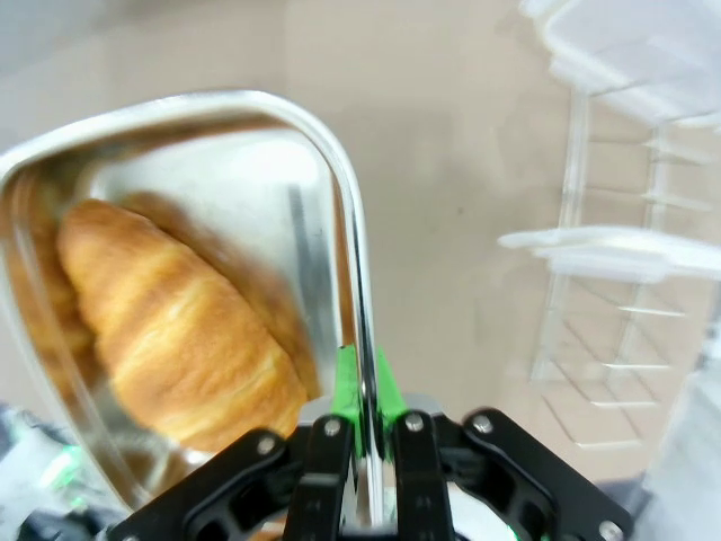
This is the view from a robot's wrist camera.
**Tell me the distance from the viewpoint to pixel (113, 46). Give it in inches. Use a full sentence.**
From the lens, pixel (113, 46) is about 11.4 in away.

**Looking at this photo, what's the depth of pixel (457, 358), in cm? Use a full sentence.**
The range from the camera to pixel (457, 358) is 35.6 cm.

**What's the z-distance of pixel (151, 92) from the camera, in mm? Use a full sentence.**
The camera sees pixel (151, 92) at a depth of 303 mm.

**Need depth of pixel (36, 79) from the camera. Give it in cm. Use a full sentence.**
The distance between the lens and pixel (36, 79) is 29.9 cm.

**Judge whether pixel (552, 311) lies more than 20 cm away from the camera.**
yes

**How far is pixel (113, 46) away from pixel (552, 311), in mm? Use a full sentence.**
The direct distance between pixel (113, 46) and pixel (552, 311) works out to 474 mm.

